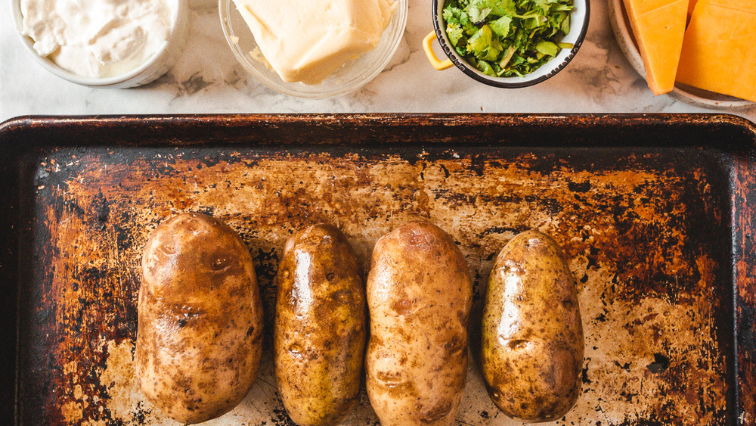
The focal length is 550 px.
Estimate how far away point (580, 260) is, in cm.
36.9
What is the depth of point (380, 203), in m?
0.369
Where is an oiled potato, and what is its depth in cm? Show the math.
Location: (532, 331)
Edge pixels: (529, 231), (535, 421)
Size in pixels = √((535 − 529)² + (421 − 231)²) = 190 px
Actual size ≈ 11.3 cm
Depth = focal length × actual size / size in pixels = 550 × 11.3 / 190 = 32.7 cm
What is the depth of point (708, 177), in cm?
37.3
